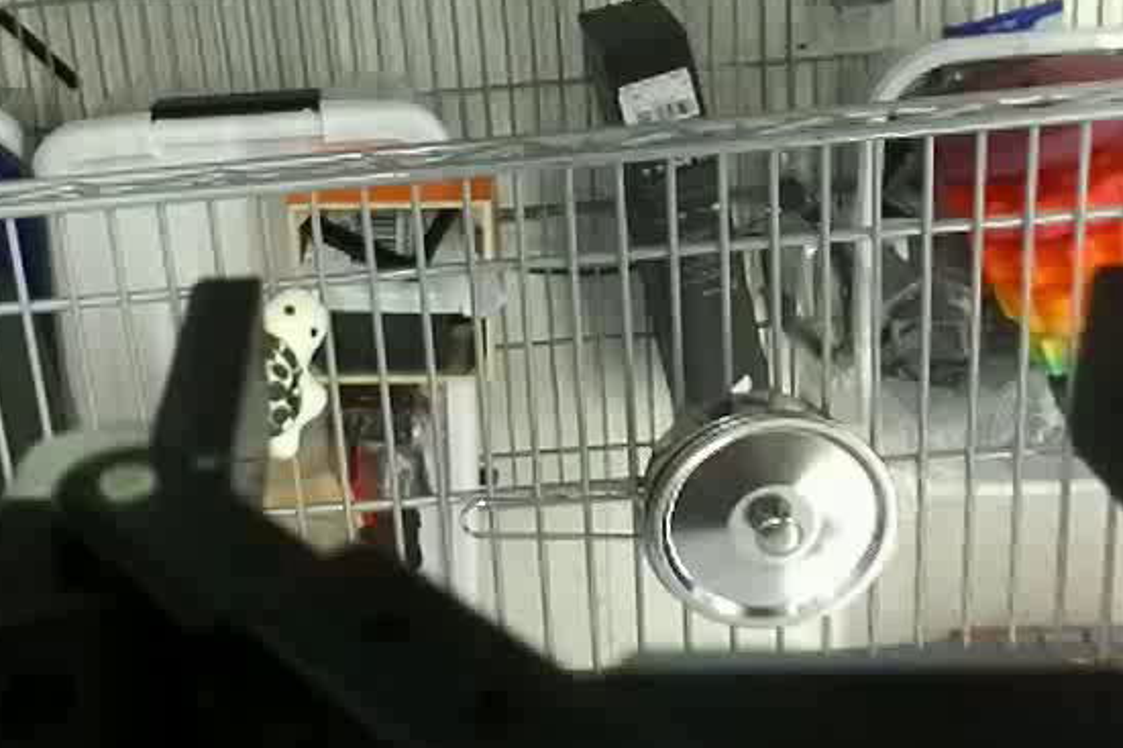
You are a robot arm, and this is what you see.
[request] Quick check: the round silvery lid wider than 60 millimetres?
[reply] yes
[request] Tell me the distance from the camera to the round silvery lid. In mm, please. Roughly is fine.
[reply] 614
